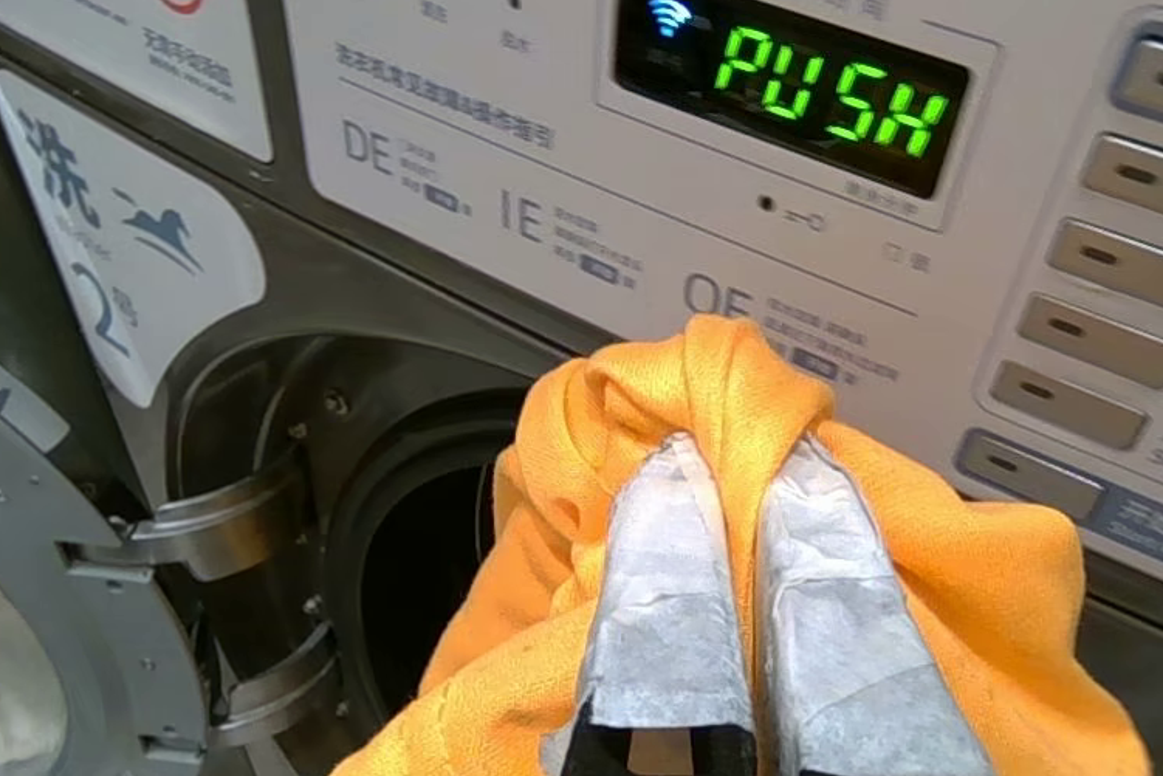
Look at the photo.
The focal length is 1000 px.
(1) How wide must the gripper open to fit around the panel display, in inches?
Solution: About 0.9 inches
